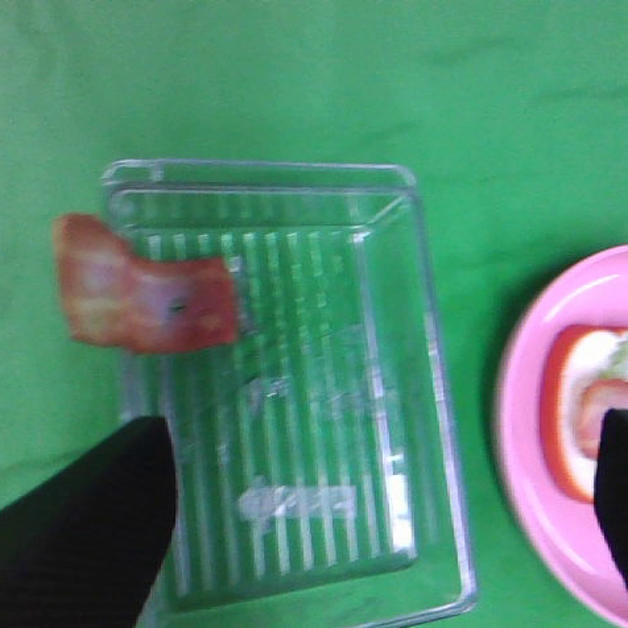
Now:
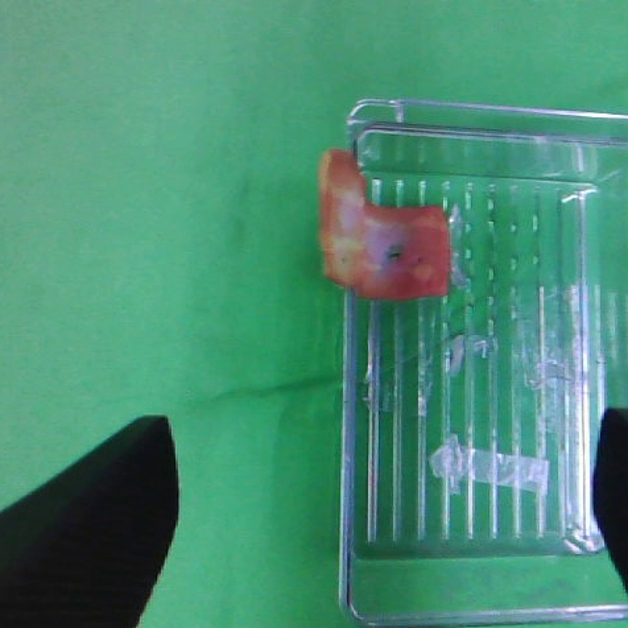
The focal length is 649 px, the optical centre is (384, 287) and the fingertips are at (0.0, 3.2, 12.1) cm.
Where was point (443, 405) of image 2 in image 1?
[245, 450]
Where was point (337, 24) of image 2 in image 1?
[92, 89]
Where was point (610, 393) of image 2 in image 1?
[406, 415]
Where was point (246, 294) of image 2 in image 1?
[21, 364]
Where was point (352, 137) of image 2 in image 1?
[105, 199]
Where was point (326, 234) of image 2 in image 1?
[67, 298]
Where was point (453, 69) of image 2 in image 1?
[222, 126]
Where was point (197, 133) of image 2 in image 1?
out of view
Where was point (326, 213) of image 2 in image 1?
[66, 276]
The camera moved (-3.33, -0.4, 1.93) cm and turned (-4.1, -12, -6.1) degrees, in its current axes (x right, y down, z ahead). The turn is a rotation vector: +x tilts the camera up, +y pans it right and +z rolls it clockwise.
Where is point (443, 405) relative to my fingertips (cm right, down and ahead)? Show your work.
Match in image 1: (245, 450)
Lens distortion: small
Without the rotation = (245, 450) rotated by (4.1, 12, 6.1) degrees = (370, 390)
Disparity in x = 370 - 443 = -73 px
Pixels from centre = 370 - 384 = -14 px
Depth = (focal length · move right - pixels from centre · move ahead) / disparity = (649 · (-3.33) - (-14) · 1.93) / (-73) = (-2161.17 - (-27.02)) / (-73) = -2134.15 / (-73) = 29.2 cm
Right of the camera = (x - centre x) · depth / focal length = (443 - 384) · 29.2 / 649 = 2.7 cm
Down from the camera = (y - centre y) · depth / focal length = (405 - 287) · 29.2 / 649 = 5.3 cm
Offset = (right, down, depth) - fingertips = (2.7, 5.3, 29.2) - (0.0, 3.2, 12.1) = (2.7, 2.1, 17.1) cm
Between the fingers? no
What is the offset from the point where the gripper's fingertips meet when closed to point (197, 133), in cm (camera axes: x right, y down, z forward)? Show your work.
Match in image 1: out of view, so can't triangulate
Estimated depth ≈ 28.7 cm
Right of the camera = (x - centre x) · depth / focal length = (197 - 384) · 28.7 / 649 = -8.3 cm
Down from the camera = (y - centre y) · depth / focal length = (133 - 287) · 28.7 / 649 = -6.8 cm
Offset = (right, down, depth) - fingertips = (-8.3, -6.8, 28.7) - (0.0, 3.2, 12.1) = (-8.3, -10.0, 16.6) cm
Between the fingers? no
